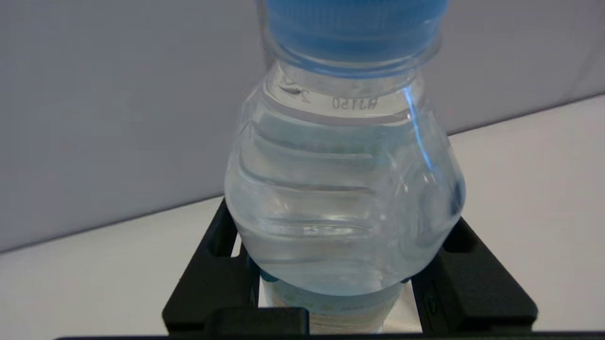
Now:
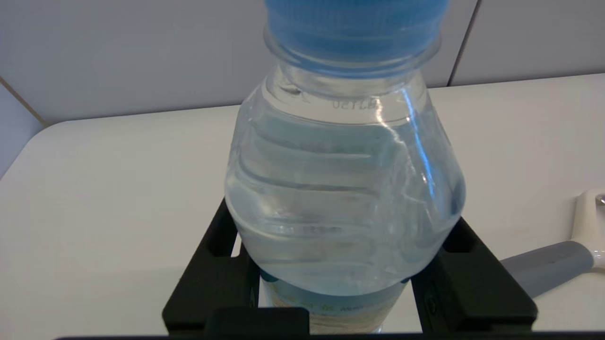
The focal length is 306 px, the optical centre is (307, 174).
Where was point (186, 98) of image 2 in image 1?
[41, 234]
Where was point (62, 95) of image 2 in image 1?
out of view
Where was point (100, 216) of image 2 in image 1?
out of view
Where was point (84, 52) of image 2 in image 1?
out of view
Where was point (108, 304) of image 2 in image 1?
out of view
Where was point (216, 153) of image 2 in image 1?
[70, 287]
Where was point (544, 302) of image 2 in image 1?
out of view
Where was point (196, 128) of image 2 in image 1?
[52, 262]
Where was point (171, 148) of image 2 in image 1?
[21, 292]
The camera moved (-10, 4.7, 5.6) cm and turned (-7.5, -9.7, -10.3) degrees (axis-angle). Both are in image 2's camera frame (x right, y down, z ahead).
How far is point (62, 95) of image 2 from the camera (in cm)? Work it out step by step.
Match in image 1: out of view, so can't triangulate
Depth by eye ~ 27.8 cm
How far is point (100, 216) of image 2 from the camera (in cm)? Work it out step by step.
Match in image 1: out of view, so can't triangulate
Depth by eye ~ 22.8 cm
